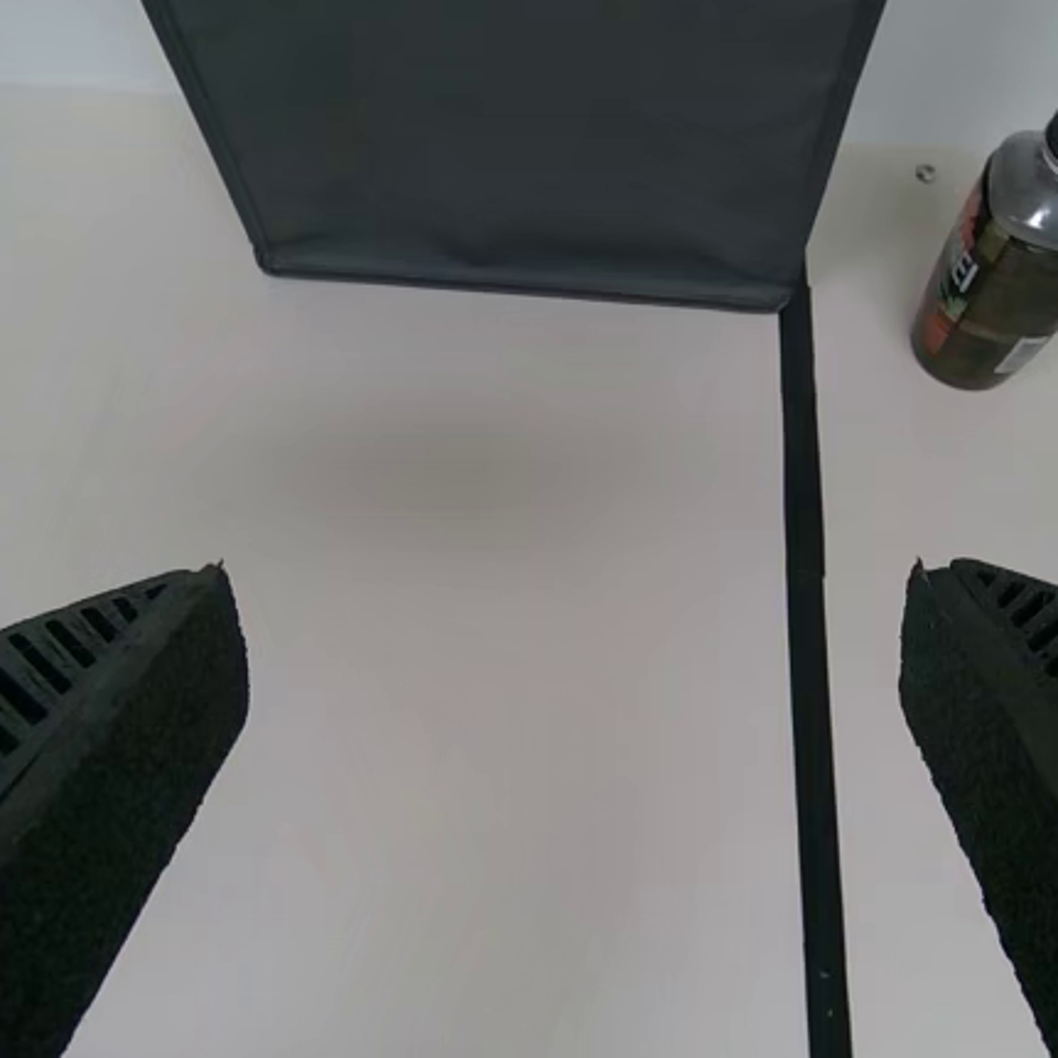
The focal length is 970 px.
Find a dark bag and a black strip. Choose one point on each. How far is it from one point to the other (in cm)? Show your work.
Dark bag: at (587, 119), depth ~ 42.9 cm
Black strip: at (801, 438), depth ~ 50.7 cm
Offset across the image ~ 17.3 cm
Depth offset = 50.7 - 42.9 = 7.8 cm
Distance = sqrt(offset across the image**2 + depth offset**2) = sqrt(17.3**2 + 7.8**2) = 19.0 cm
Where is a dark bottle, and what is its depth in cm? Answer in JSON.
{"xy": [1042, 229], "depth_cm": 41.7}
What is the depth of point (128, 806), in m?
0.087
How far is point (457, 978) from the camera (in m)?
0.387
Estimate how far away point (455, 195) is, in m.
0.474
